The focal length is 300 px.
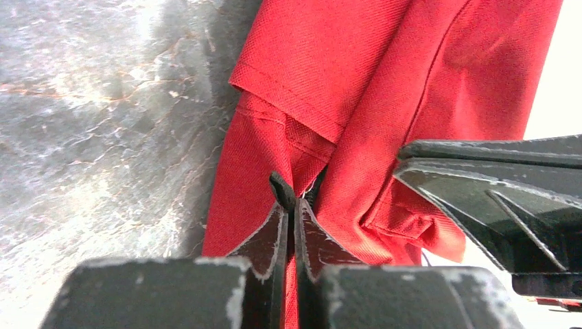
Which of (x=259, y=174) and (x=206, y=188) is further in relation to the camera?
(x=206, y=188)

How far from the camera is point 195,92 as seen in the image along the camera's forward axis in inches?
6.12

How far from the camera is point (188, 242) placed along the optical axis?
0.622 feet

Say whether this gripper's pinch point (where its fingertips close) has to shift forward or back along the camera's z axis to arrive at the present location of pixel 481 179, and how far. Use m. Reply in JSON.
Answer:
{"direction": "back", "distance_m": 0.036}

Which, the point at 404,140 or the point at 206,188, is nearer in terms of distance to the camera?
the point at 404,140

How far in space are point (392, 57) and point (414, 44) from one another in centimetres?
1.2

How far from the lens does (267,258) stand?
75mm

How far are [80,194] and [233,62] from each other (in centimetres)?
10.1

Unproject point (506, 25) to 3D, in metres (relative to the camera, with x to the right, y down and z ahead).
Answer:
(0.110, -0.073, 0.153)

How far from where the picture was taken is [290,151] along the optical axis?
15.1cm

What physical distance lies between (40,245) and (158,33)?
0.334 ft

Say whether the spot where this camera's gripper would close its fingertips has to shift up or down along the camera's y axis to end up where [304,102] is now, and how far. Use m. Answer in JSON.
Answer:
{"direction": "up", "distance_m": 0.049}

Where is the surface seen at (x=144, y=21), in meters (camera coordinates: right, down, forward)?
(-0.063, -0.060, 0.123)

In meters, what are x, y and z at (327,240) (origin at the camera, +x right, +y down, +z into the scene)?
(0.009, 0.023, 0.089)

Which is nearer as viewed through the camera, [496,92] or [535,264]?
[535,264]

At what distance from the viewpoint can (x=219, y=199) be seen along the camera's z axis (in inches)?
5.99

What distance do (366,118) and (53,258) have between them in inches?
6.13

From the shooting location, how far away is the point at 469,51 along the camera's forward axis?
0.16 metres

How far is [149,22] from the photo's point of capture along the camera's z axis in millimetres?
125

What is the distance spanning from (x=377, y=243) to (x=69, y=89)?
0.16 meters

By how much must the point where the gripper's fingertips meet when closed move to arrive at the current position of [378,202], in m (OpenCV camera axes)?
(0.047, 0.002, 0.013)

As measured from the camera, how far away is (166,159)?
6.12 inches

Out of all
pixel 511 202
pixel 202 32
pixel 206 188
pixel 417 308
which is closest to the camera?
pixel 417 308

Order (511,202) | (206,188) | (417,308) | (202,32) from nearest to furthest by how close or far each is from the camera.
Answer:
1. (417,308)
2. (511,202)
3. (202,32)
4. (206,188)

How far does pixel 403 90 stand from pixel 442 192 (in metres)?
0.05

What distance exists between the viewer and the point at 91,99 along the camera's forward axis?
0.12 meters

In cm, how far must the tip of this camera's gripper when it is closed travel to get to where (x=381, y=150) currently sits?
5.4
